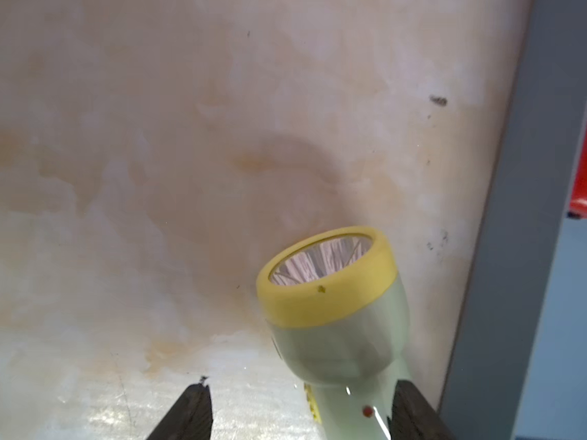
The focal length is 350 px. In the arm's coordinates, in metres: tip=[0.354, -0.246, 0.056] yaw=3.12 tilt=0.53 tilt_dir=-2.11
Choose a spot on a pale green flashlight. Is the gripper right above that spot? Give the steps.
Pale green flashlight: at (336, 337)
Spot straight below the gripper: (267, 352)
Offset right in the image ≈ 0.011 m
Offset up in the image ≈ 0.019 m
Image right, in the arm's axes = (cos(yaw), sin(yaw)) = (cos(3.12), sin(3.12)) = (-1.000, 0.022)
Image up, in the arm's axes = (-sin(yaw), cos(yaw)) = (-0.022, -1.000)
Move = offset right * image right + offset up * image up = 0.011 * (-1.000, 0.022) + 0.019 * (-0.022, -1.000) = (-0.011, -0.019) m
New position = tip + move = (0.354, -0.246) + (-0.011, -0.019) = (0.343, -0.265) m
Distance to move = sqrt((-0.011)^2 + (-0.019)^2) = 0.022 m
Lined up (within 0.02 m)? 0.022 >= 0.02, so no
